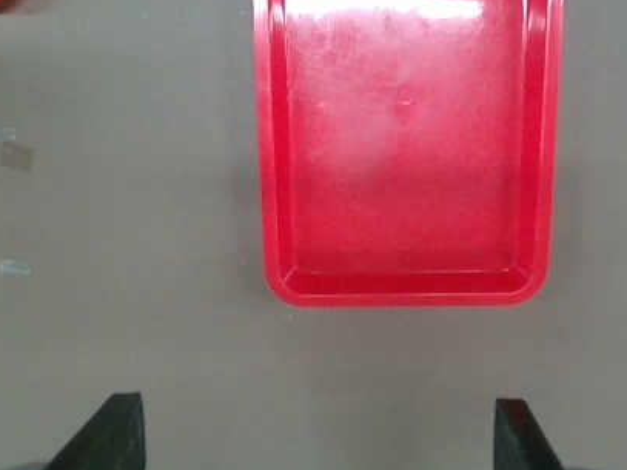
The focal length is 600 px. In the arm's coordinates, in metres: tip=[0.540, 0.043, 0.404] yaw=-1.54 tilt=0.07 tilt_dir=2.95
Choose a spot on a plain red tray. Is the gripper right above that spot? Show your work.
Plain red tray: at (405, 116)
Going straight down, the gripper lands at: (355, 178)
Error right in the image ≈ 0.049 m
Error up in the image ≈ 0.058 m
Image right, in the arm's axes = (cos(yaw), sin(yaw)) = (cos(-1.54), sin(-1.54)) = (0.031, -1.000)
Image up, in the arm's axes = (-sin(yaw), cos(yaw)) = (1.000, 0.031)
Move = error right × image right + error up × image up = 0.049 × (0.031, -1.000) + 0.058 × (1.000, 0.031) = (0.060, -0.047) m
Goal = tip + move = (0.540, 0.043) + (0.060, -0.047) = (0.600, -0.004) m
Length of the move = √(0.060² + (-0.047)²) = 0.076 m
Lined up (within 0.02 m)? 0.076 ≥ 0.02, so no
